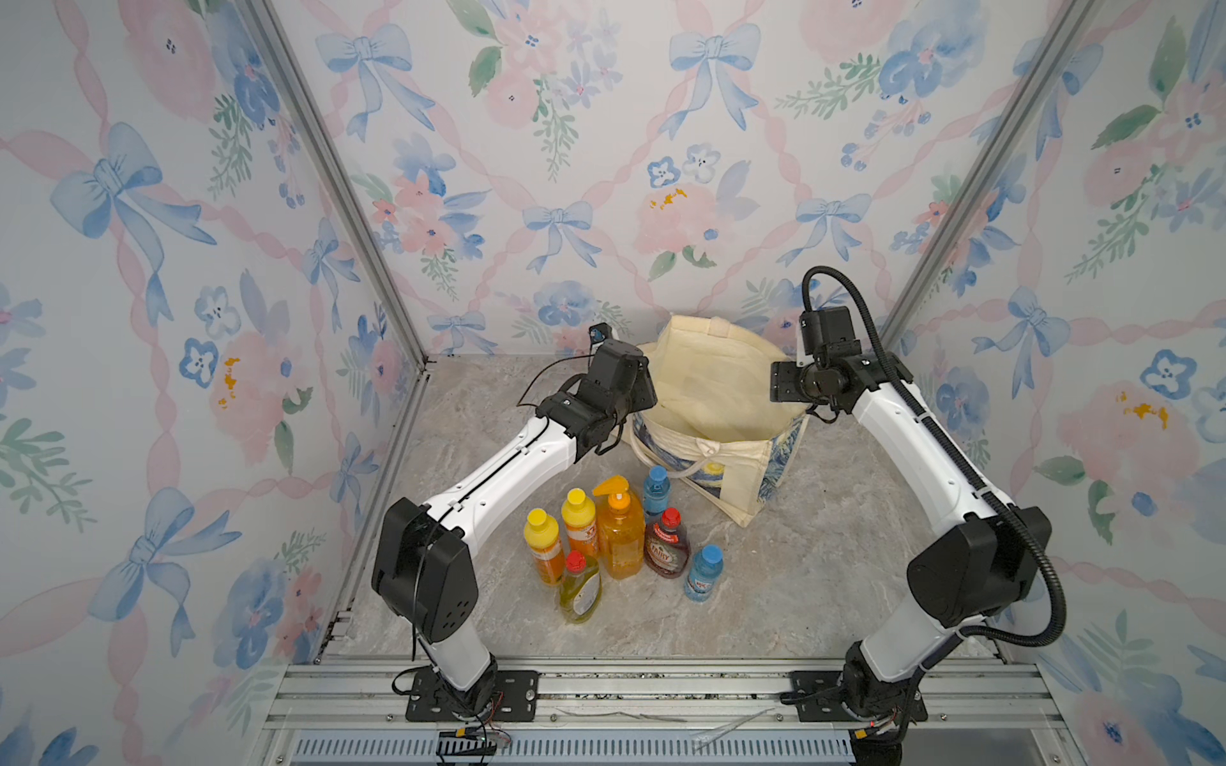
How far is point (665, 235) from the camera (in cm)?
101.6
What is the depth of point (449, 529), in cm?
45.7
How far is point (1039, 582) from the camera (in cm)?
77.9
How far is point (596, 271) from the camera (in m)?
1.079
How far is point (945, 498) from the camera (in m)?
0.479
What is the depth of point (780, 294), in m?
1.131
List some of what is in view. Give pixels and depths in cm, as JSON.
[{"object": "dark red Fairy bottle", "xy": [667, 549], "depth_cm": 80.3}, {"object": "blue bottle at back", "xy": [656, 491], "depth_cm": 85.9}, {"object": "aluminium base rail frame", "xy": [1010, 699], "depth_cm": 77.5}, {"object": "orange pump soap bottle", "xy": [621, 522], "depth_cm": 79.1}, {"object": "yellow-green red cap bottle", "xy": [582, 590], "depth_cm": 75.0}]
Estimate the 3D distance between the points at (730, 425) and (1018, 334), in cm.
52.4
